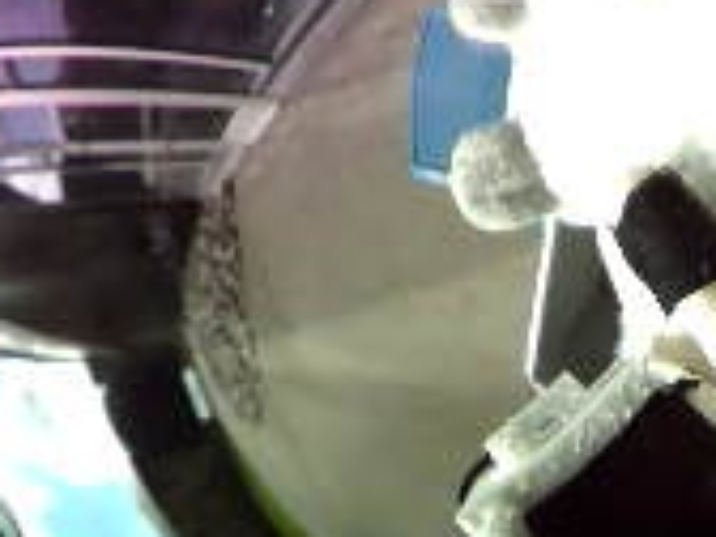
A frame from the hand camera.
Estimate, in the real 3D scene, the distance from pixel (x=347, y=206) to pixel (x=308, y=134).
about 2.2 feet

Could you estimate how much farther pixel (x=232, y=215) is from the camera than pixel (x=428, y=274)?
about 8.6 feet

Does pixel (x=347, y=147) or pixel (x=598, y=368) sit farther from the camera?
pixel (x=347, y=147)

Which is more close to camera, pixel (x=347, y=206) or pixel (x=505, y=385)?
pixel (x=505, y=385)

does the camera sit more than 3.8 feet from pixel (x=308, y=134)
yep

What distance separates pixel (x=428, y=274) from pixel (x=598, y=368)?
about 4.6 feet

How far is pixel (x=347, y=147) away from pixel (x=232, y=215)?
about 9.2 feet

